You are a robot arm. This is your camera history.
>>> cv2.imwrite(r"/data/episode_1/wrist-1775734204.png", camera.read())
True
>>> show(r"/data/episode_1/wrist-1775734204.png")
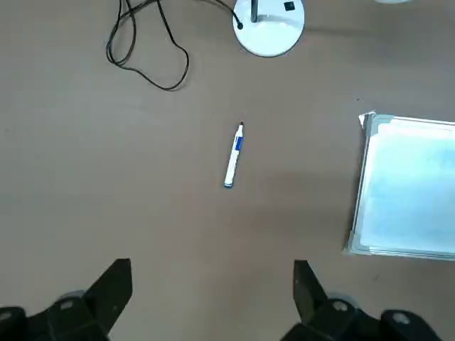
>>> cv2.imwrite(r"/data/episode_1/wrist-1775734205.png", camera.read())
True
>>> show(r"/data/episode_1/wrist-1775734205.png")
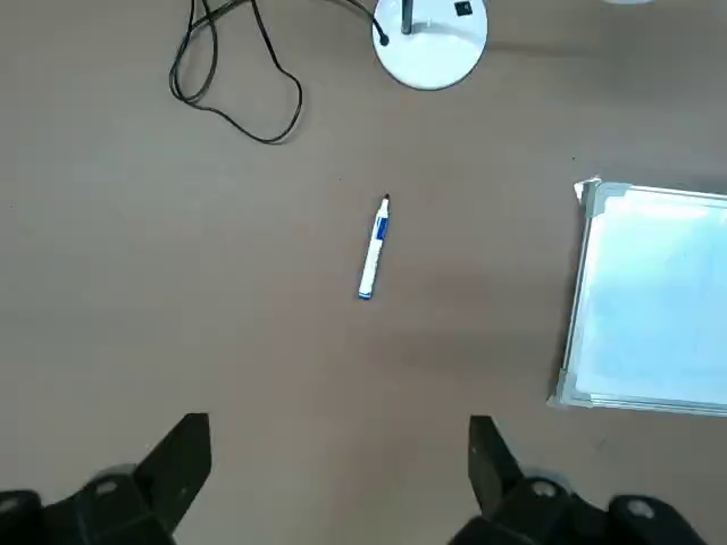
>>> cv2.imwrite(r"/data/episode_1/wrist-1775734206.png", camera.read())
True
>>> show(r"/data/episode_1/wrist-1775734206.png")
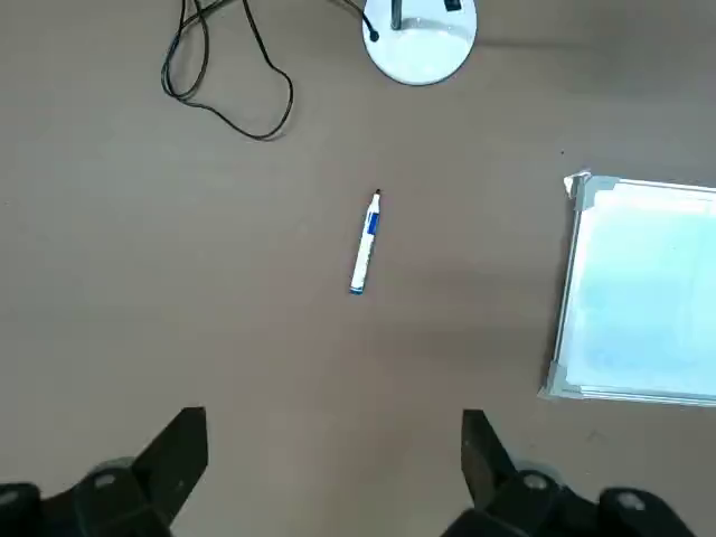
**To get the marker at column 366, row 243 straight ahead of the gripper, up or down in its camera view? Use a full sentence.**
The gripper, to aim squarely at the marker at column 366, row 243, must move in the image up.

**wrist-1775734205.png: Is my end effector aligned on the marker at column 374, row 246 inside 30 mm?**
No.

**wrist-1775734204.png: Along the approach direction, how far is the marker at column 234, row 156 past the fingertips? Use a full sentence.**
Only counting the approach direction, the marker at column 234, row 156 is forward of the fingertip plane by 408 mm.

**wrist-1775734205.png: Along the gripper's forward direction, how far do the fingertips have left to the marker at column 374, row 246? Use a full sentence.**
Along the tool axis, the marker at column 374, row 246 sits beyond the tool tip by 407 mm.

